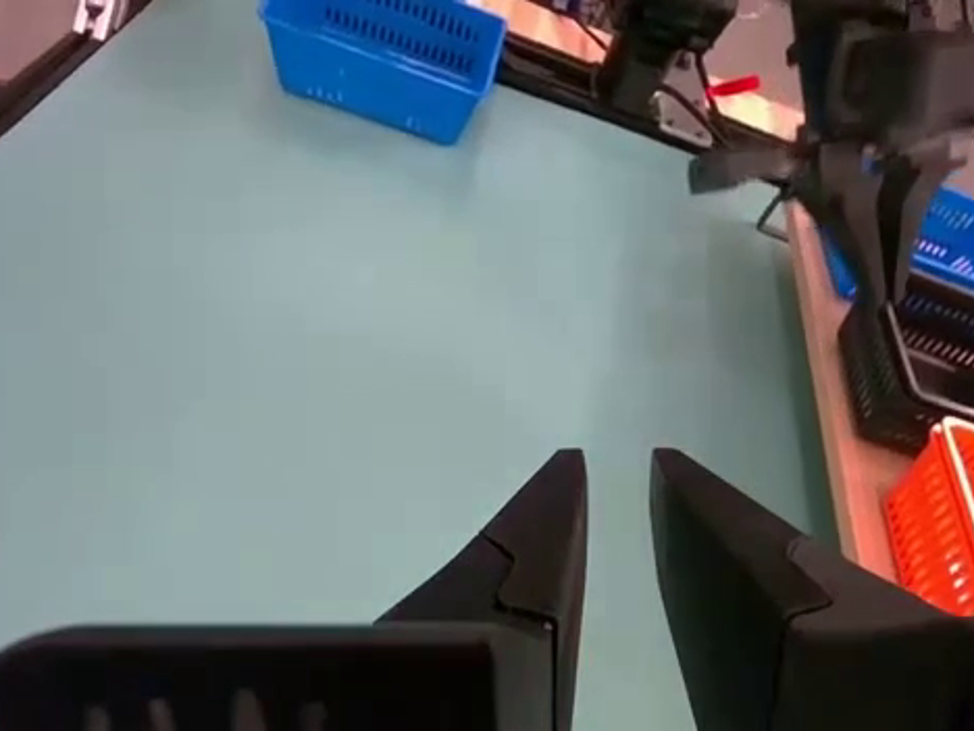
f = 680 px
<question>If the photo were rotated a quarter turn counterclockwise, would the black basket at (x=950, y=355) end up nearer the top or bottom?</question>
<answer>top</answer>
<question>Would swinging the camera right bring the black basket at (x=950, y=355) closer to the middle of the image?</question>
<answer>yes</answer>
